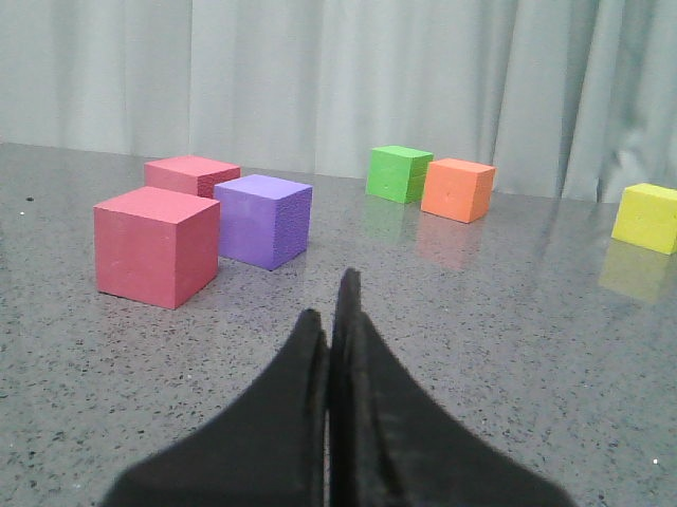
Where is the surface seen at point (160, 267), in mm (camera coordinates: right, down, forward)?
(-116, 24, 337)

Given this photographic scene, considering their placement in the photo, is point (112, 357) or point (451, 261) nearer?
point (112, 357)

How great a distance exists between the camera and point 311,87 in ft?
2.44

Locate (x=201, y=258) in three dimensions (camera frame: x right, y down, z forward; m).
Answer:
(-0.098, 0.020, 0.368)

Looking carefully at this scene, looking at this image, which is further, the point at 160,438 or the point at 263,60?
the point at 263,60

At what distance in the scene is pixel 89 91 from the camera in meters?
0.75

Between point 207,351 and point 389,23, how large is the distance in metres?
0.57

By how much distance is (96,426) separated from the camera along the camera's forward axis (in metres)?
0.24

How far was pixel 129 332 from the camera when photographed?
0.32 m

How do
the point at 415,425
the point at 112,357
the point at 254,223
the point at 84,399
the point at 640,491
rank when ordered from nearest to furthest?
1. the point at 415,425
2. the point at 640,491
3. the point at 84,399
4. the point at 112,357
5. the point at 254,223

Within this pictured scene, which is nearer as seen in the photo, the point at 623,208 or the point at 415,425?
the point at 415,425

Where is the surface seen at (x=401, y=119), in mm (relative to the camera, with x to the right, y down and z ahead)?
(90, -160, 752)

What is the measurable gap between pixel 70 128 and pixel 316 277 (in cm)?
54.4

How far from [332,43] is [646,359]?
1.835 feet

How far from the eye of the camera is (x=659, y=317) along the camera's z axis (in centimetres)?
40.7

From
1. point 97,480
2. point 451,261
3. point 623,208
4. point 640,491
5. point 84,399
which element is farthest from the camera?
point 623,208

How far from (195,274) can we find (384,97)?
1.550 ft

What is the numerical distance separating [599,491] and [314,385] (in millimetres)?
203

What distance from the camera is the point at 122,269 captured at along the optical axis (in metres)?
0.35

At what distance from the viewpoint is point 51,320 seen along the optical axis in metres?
0.32

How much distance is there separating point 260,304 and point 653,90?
65.6cm

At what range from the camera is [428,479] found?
57mm

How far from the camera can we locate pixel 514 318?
0.38 metres
